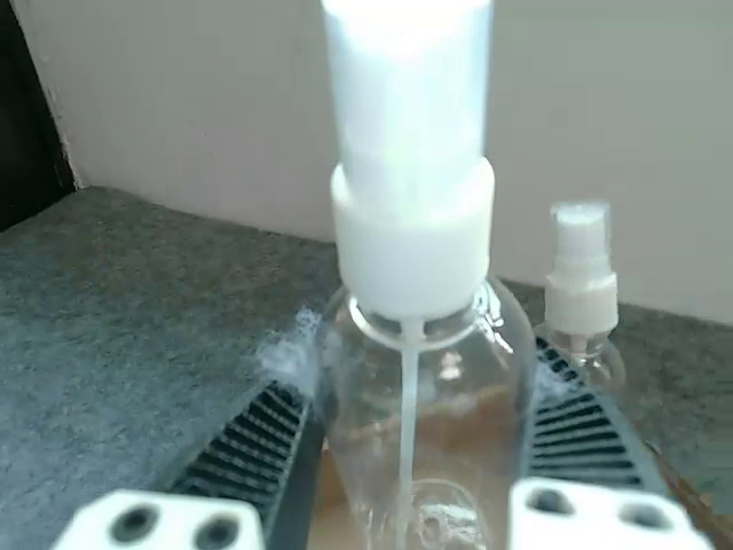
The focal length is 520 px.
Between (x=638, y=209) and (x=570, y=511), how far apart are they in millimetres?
276

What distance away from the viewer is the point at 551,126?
295mm

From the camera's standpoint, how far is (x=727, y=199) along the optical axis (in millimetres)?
283

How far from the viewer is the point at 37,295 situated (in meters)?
0.358

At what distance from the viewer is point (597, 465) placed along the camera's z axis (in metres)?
0.082

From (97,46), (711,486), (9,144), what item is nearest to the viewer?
(711,486)

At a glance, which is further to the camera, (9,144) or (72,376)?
(9,144)

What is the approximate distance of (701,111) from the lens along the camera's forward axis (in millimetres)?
264

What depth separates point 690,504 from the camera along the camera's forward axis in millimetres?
193

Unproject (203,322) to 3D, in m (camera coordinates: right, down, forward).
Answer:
(-0.105, 0.032, 0.334)

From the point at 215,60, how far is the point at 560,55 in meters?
0.220

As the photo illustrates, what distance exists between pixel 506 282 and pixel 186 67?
270 mm

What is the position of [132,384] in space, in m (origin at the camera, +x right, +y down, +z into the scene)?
(-0.132, 0.063, 0.294)

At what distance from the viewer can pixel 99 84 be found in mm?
402

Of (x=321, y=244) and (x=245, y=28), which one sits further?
(x=321, y=244)

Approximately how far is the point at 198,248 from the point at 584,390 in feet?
1.158

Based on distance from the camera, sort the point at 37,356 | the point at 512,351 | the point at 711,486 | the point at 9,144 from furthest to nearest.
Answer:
the point at 9,144 → the point at 37,356 → the point at 711,486 → the point at 512,351

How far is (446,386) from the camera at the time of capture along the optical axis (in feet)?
0.308

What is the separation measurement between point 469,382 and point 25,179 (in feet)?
1.598

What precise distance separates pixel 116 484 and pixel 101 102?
0.303 metres

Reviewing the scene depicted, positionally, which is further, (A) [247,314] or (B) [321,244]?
(B) [321,244]

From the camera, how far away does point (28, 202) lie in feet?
1.502

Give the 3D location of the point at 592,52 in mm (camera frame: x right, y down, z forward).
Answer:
(117, -114, 267)
